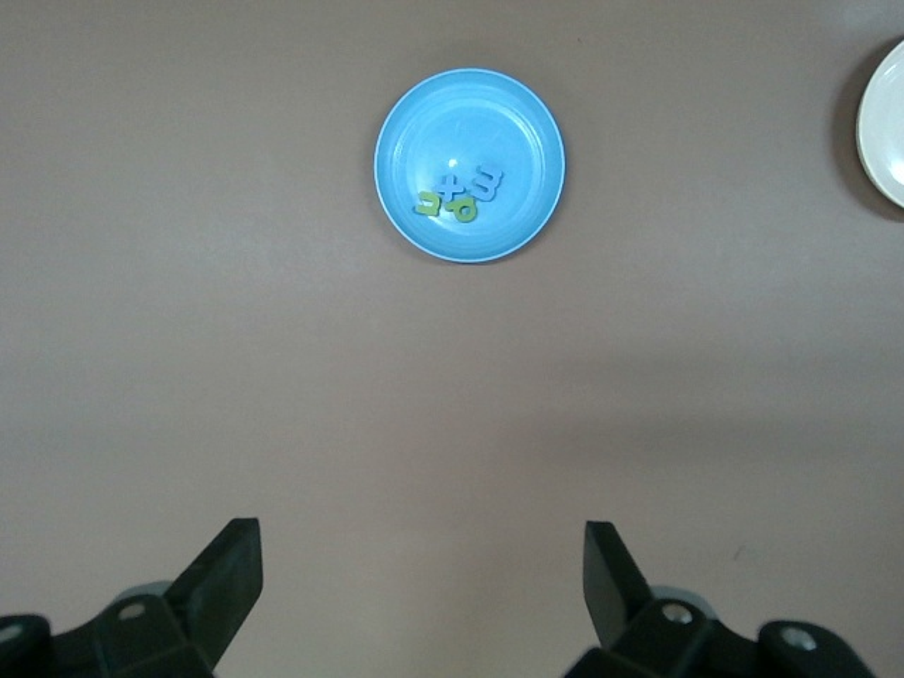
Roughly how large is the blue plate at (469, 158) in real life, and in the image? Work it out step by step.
Real size ~ 19.9 cm
Edge pixels: (469, 69), (469, 262)
Apparent size = 262 - 69 = 193 px
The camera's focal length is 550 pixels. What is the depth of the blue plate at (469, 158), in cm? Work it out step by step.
Depth = focal length * real size / apparent size = 550 * 19.9 / 193 = 56.7 cm
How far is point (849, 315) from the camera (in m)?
0.61
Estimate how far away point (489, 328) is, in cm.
61.4
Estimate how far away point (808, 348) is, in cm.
61.1
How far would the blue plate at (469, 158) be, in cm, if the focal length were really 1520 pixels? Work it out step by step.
Depth = focal length * real size / apparent size = 1520 * 19.9 / 193 = 156.7 cm
